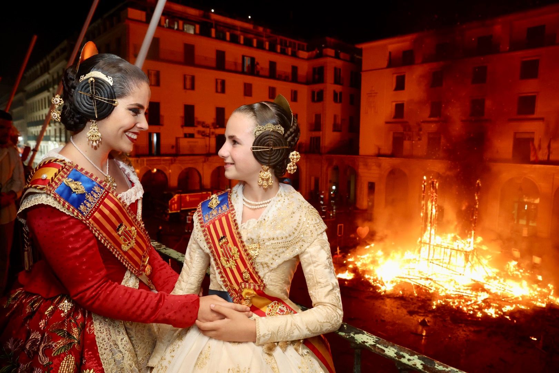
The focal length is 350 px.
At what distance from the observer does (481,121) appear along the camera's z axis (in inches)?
1040

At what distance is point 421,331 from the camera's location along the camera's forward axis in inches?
459

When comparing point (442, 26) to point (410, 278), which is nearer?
point (410, 278)

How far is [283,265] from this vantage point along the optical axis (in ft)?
8.06

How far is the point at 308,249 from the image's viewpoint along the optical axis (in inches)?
92.5

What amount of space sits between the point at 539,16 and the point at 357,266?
2147cm

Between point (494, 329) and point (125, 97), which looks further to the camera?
point (494, 329)

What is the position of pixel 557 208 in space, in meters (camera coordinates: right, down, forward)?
(18.22, 1.46, 23.12)

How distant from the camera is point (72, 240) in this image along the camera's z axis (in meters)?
2.03

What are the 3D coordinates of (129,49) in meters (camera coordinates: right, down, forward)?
(-11.03, -10.06, 25.97)

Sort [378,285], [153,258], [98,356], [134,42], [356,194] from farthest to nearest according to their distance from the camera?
1. [356,194]
2. [134,42]
3. [378,285]
4. [153,258]
5. [98,356]

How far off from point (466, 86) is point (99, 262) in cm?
3034

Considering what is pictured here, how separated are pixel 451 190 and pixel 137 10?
27299 mm

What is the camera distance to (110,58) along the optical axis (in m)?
2.28

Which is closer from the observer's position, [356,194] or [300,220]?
[300,220]

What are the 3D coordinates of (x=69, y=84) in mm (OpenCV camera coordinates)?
(-1351, -657, 2264)

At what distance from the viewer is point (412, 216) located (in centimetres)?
2828

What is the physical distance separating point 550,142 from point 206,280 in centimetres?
2672

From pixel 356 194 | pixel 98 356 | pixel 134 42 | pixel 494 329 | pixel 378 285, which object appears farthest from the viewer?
pixel 356 194

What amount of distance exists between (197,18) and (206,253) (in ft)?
104

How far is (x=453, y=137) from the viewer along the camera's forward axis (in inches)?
1081

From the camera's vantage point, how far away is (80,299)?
2.01 m

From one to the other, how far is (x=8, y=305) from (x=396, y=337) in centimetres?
1132
